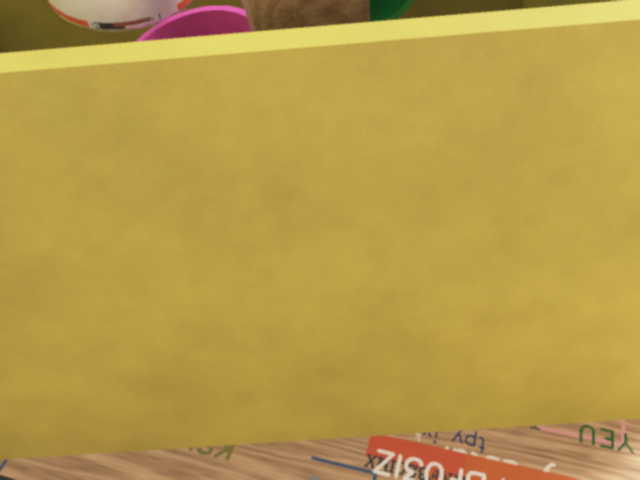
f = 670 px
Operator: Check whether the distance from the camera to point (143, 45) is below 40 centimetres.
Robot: yep
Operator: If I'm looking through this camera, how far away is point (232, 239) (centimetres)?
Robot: about 22.9 centimetres
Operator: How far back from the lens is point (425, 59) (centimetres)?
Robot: about 18.0 centimetres
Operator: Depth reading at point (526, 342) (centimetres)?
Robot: about 28.0 centimetres
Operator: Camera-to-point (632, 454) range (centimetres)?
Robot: about 32.0 centimetres
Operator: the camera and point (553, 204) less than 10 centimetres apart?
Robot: nope
